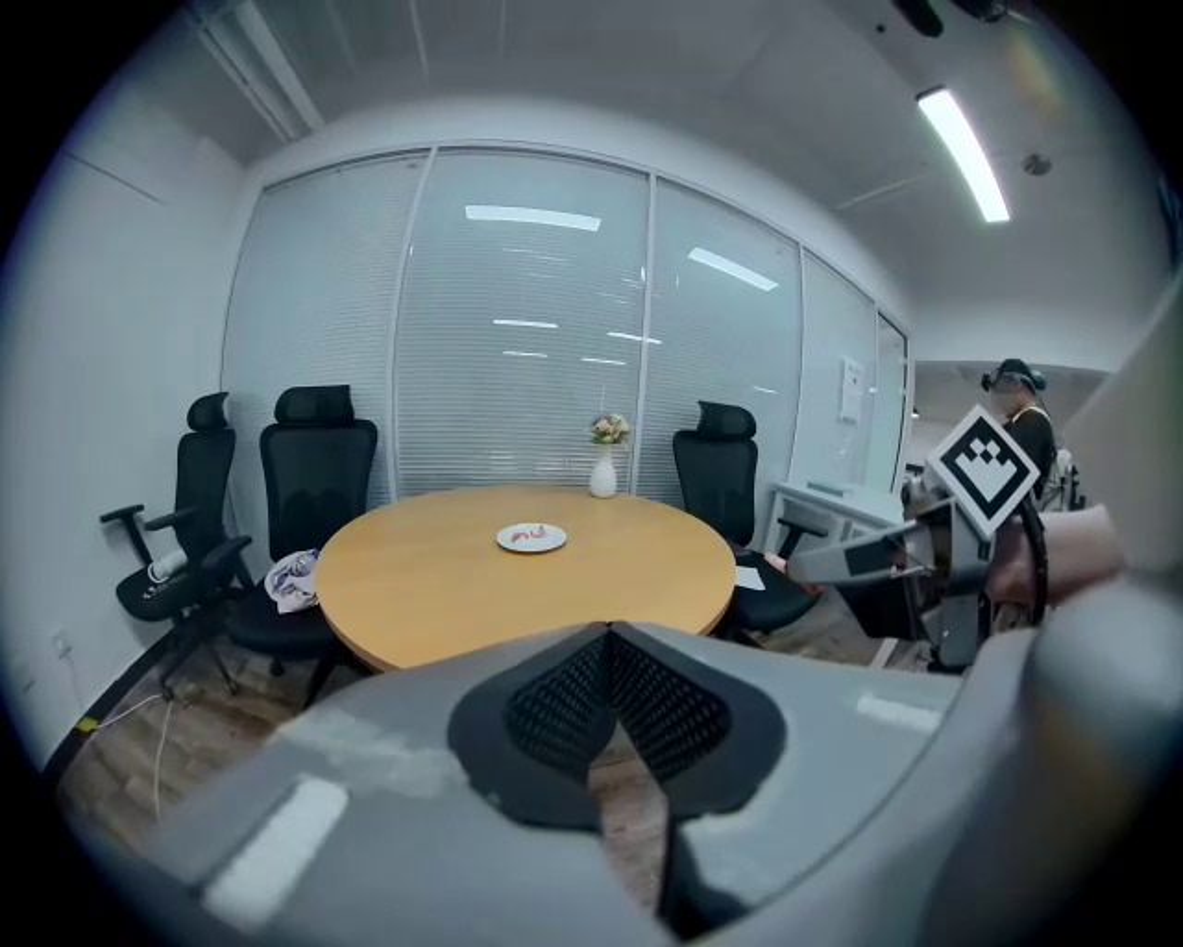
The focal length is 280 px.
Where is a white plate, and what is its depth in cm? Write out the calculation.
Location: (520, 537)
Edges: (496, 538), (566, 538)
Size in pixels = 566 - 496 = 70 px
Actual size ≈ 15.5 cm
Distance from the camera = focal length · actual size / size in pixels = 280 · 15.5 / 70 = 62.0 cm
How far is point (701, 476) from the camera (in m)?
1.156
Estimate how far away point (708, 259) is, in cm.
115.7
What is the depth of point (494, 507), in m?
0.814
